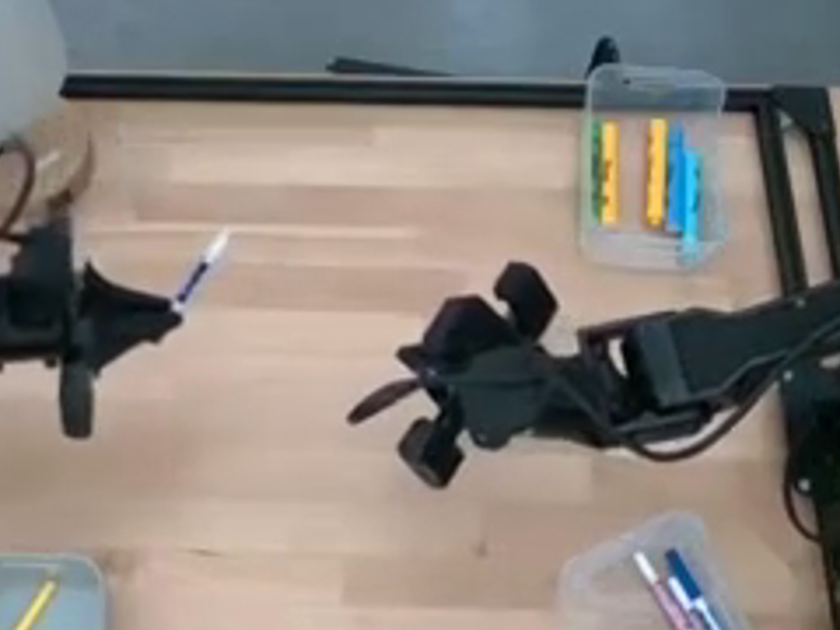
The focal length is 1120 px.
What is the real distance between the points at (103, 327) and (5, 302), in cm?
7.3
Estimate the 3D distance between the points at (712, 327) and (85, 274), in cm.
46.5
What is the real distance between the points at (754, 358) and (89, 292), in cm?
48.4
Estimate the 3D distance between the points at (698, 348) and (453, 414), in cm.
20.0
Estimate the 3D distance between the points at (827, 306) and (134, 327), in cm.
49.0
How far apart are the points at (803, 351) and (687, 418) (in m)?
0.083
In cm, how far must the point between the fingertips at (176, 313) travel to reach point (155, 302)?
2.0
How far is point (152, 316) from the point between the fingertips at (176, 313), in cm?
2.5
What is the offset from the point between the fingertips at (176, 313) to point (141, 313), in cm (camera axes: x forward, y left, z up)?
-2.1, 2.4, 0.1
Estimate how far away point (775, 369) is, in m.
0.725
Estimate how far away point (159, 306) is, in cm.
88.0
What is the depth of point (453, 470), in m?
0.842
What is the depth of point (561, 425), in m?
0.738
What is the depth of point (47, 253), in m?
0.792
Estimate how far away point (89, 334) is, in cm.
83.2
